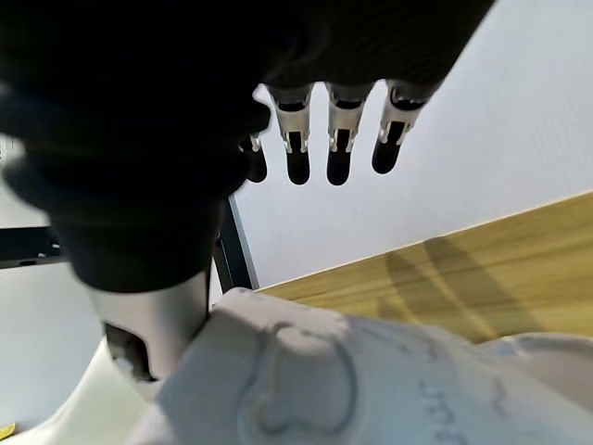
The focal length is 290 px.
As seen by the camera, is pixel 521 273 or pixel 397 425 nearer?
pixel 397 425

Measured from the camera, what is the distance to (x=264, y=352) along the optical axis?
67mm

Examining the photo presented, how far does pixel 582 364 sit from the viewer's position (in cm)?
10.9

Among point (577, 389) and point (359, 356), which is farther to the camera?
point (577, 389)

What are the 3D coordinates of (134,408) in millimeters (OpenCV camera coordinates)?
(-51, 60, 101)

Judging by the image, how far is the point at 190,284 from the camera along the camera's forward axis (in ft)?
0.213

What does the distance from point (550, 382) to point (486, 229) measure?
0.067 metres

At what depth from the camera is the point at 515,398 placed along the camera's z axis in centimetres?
8.0

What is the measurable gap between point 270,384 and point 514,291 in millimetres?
128

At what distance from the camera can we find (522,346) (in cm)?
12.3

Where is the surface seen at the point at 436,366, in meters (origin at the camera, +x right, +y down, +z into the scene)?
(0.041, 0.035, 0.078)

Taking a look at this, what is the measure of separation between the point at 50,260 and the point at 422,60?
0.761ft

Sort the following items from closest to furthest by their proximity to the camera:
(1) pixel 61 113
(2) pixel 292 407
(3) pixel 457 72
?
(1) pixel 61 113, (2) pixel 292 407, (3) pixel 457 72

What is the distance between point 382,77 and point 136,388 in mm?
89

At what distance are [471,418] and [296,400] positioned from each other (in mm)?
43

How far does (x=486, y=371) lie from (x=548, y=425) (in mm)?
20

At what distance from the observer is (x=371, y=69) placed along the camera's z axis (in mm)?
69

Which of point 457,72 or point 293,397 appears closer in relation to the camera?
point 293,397

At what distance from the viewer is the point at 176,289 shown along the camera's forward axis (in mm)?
61

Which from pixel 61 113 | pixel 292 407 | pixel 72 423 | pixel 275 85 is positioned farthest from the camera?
pixel 72 423

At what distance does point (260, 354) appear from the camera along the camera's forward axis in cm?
6.6

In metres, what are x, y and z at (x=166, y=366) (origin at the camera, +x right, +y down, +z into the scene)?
(-0.023, 0.025, 0.056)

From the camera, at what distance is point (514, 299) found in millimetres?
131
